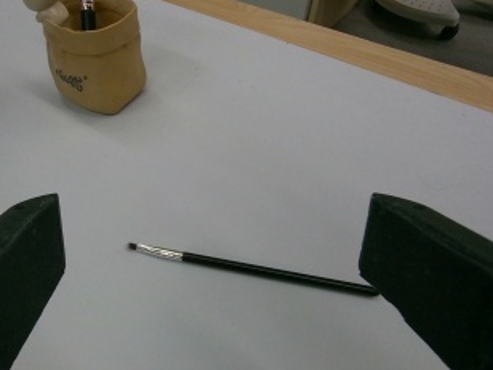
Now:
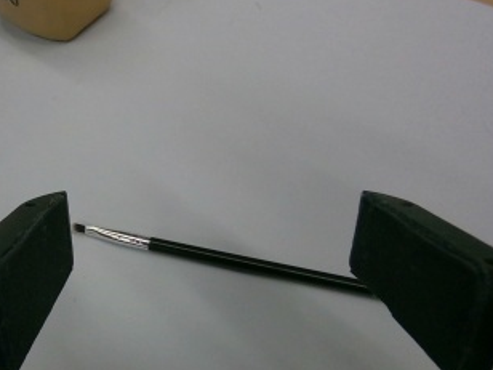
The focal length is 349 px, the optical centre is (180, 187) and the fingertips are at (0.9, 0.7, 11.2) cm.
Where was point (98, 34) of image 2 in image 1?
[136, 109]
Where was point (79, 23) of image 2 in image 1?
[122, 100]
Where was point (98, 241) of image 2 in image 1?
[144, 255]
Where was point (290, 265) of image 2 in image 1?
[302, 273]
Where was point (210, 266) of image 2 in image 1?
[233, 273]
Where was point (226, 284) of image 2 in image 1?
[243, 285]
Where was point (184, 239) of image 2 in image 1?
[210, 253]
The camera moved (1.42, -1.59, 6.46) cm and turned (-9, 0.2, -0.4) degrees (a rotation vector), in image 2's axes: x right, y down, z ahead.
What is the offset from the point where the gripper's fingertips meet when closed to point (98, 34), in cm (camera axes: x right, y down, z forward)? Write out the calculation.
In image 1: (136, 109)
Lens distortion: small
Corrected for the turn = (136, 109) rotated by (9, -0.2, 0.4) degrees = (133, 48)
Disparity in x = 133 - 98 = 35 px
Pixels from centre = 133 - 180 = -47 px
Depth = (focal length * move right - pixels from centre * move ahead) / disparity = (349 * 1.42 - (-47) * 6.46) / 35 = (495.58 - (-303.62)) / 35 = 799.2 / 35 = 22.8 cm
Right of the camera = (x - centre x) * depth / focal length = (98 - 180) * 22.8 / 349 = -5.4 cm
Down from the camera = (y - centre y) * depth / focal length = (34 - 187) * 22.8 / 349 = -10.0 cm
From the fingertips = (right, down, depth) - fingertips = (-5.4, -10.0, 22.8) - (0.9, 0.7, 11.2) = (-6.3, -10.7, 11.6) cm
Between the fingers? no
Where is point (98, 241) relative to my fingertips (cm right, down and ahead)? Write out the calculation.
In image 1: (144, 255)
Lens distortion: small
Corrected for the turn = (144, 255) rotated by (9, -0.2, 0.4) degrees = (143, 199)
Disparity in x = 143 - 98 = 45 px
Pixels from centre = 143 - 180 = -37 px
Depth = (focal length * move right - pixels from centre * move ahead) / disparity = (349 * 1.42 - (-37) * 6.46) / 45 = (495.58 - (-239.02)) / 45 = 734.6 / 45 = 16.3 cm
Right of the camera = (x - centre x) * depth / focal length = (98 - 180) * 16.3 / 349 = -3.8 cm
Down from the camera = (y - centre y) * depth / focal length = (241 - 187) * 16.3 / 349 = 2.5 cm
From the fingertips = (right, down, depth) - fingertips = (-3.8, 2.5, 16.3) - (0.9, 0.7, 11.2) = (-4.7, 1.8, 5.1) cm
Between the fingers? no
